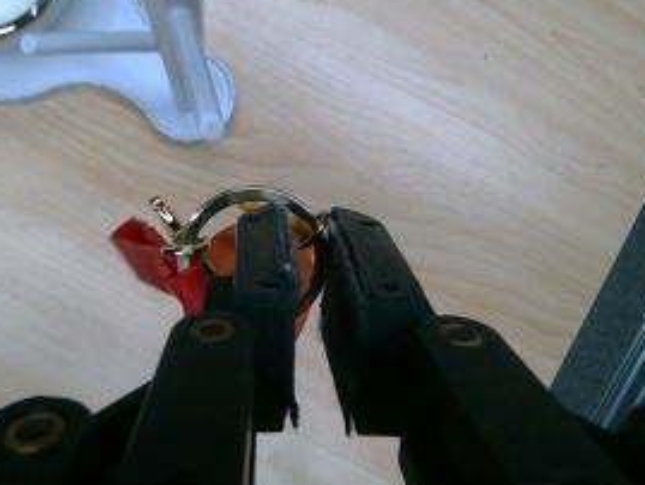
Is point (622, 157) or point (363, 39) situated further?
point (622, 157)

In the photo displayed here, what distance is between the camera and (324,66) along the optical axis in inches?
13.88

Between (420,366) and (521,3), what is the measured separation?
0.375m

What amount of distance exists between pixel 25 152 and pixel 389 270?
31.1cm

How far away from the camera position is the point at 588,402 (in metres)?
1.226

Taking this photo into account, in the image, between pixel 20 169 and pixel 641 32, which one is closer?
pixel 20 169

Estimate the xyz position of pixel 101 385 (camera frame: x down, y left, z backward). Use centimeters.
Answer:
(9.6, 14.8, -33.7)

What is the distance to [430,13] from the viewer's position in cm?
36.5

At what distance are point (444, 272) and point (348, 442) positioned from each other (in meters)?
0.138

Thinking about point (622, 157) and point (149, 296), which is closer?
point (149, 296)

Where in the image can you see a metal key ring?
(238, 195)

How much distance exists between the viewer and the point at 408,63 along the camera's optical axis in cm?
36.4

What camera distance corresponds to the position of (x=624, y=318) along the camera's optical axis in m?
1.216

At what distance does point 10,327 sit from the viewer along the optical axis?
32.2cm

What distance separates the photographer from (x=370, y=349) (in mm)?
81

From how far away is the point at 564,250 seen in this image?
397mm

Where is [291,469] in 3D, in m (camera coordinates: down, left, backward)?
(0.159, 0.023, -0.368)

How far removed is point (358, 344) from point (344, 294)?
12 millimetres
